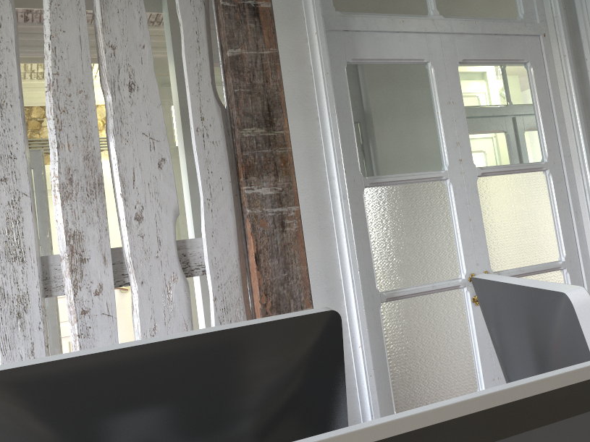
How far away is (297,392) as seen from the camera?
88cm

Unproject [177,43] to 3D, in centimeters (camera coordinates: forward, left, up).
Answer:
(353, 65, 98)

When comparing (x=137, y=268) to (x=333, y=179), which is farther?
(x=333, y=179)

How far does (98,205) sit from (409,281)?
1.10 meters

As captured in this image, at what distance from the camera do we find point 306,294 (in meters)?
2.10

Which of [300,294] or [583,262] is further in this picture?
[583,262]

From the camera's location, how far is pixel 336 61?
89.7 inches

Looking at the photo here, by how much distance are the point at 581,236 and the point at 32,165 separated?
3193 millimetres

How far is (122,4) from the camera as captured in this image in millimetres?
2008

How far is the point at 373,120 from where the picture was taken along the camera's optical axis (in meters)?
2.33

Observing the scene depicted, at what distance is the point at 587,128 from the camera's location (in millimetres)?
2658

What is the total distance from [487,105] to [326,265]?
100 cm

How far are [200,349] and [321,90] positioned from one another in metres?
1.50

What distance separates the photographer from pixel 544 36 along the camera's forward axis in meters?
2.67

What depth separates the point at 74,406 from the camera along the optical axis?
2.53 ft

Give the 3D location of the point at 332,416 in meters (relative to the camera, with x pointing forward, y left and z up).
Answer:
(0.92, -0.05, -0.27)

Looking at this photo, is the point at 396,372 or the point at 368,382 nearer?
the point at 368,382

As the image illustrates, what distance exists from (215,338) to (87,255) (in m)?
1.17

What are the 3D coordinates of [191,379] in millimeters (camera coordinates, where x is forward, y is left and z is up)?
(825, 130, -199)

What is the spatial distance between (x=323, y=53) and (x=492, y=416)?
6.54 ft

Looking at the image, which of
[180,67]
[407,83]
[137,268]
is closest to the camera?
[137,268]

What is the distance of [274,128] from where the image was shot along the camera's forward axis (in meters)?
2.11

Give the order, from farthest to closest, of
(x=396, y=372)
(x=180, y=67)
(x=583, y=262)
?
(x=180, y=67) → (x=583, y=262) → (x=396, y=372)
